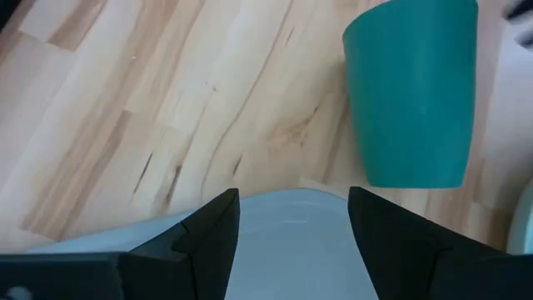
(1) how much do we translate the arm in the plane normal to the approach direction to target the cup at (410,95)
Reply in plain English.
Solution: Needs 6.1 cm to the right and 3.7 cm up to point at the cup at (410,95).
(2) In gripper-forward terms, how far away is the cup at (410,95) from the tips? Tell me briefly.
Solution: 4.0 cm.
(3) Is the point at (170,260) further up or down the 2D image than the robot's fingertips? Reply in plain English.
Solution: The point at (170,260) is further down in the 2D image.
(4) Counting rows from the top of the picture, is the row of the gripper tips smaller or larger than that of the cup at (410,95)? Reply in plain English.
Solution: The row number is larger for the gripper tips.
